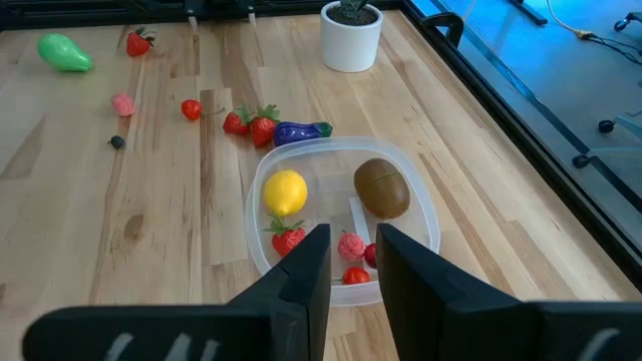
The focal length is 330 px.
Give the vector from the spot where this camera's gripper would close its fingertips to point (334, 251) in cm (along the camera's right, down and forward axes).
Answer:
(-0.4, 5.1, 21.7)

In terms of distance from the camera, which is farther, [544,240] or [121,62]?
[121,62]

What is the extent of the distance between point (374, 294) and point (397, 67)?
0.396 m

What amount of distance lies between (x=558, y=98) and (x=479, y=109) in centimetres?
227.1

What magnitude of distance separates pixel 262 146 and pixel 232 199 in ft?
0.281

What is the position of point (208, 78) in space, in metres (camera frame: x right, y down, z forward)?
(-0.183, -0.158, 0.495)

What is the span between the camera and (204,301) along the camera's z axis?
0.286m

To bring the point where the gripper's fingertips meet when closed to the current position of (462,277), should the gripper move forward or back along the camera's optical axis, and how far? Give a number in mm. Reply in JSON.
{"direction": "back", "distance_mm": 41}

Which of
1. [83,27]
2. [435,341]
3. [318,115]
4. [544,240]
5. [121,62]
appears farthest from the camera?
[83,27]

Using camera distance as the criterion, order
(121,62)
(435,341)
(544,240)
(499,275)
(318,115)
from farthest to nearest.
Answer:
(121,62) > (318,115) > (544,240) > (499,275) > (435,341)

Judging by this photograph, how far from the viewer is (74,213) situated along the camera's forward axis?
0.333m

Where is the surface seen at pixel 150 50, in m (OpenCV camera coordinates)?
(-0.293, -0.218, 0.534)

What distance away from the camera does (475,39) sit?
2737mm

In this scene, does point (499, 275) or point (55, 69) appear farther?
point (55, 69)

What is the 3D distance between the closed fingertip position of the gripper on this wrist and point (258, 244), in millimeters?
232

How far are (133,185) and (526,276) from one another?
0.425 meters

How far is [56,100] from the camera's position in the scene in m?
0.441

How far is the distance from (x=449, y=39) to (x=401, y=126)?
289 millimetres

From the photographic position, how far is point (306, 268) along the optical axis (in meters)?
0.073

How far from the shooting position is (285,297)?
6.1cm

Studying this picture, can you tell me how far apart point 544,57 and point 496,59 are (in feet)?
1.421

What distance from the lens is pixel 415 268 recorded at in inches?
2.85

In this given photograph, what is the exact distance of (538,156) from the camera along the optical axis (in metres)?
0.422

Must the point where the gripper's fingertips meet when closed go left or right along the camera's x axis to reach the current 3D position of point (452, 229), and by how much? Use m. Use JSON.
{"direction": "right", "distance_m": 0.125}

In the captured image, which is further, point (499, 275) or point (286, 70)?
point (286, 70)

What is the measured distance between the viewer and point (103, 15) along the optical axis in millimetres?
570

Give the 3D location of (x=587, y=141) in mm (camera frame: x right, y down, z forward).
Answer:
(1579, -246, 1965)
